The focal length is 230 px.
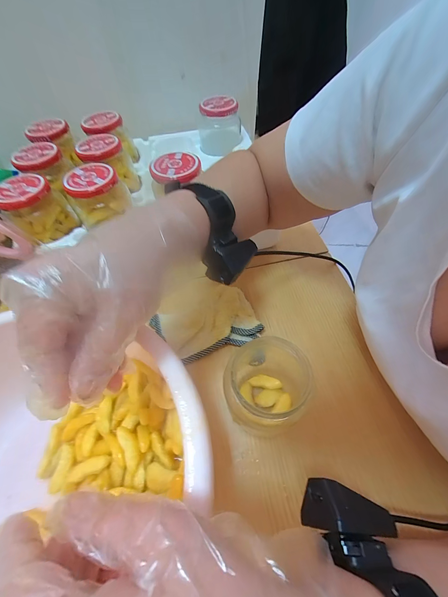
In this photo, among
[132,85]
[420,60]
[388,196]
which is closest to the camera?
[420,60]

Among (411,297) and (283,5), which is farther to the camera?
(283,5)

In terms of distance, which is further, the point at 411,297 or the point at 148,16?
the point at 148,16

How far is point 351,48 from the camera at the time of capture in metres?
0.72

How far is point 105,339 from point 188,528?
109 mm

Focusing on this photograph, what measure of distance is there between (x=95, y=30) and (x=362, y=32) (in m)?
0.79

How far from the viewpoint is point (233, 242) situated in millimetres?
255

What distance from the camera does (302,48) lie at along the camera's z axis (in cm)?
61.9

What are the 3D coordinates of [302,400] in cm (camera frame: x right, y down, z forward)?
(10.3, 13.5, 28.7)

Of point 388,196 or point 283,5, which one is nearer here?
point 388,196

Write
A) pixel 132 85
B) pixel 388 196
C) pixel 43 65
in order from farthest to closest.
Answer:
pixel 132 85
pixel 43 65
pixel 388 196

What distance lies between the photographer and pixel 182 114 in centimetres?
66.8

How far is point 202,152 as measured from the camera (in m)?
0.51

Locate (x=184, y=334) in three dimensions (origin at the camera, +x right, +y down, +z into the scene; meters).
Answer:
(-0.054, 0.055, 0.333)

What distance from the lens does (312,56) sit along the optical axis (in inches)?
25.92

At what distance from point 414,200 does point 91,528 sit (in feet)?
0.96

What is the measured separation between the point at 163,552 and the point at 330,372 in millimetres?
274

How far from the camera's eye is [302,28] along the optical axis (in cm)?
58.5

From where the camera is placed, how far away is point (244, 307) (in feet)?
1.15

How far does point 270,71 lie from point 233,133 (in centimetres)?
20.2

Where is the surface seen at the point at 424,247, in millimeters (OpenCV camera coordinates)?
(170, -40, 196)

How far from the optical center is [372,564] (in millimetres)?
126

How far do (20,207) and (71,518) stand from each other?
0.38 metres
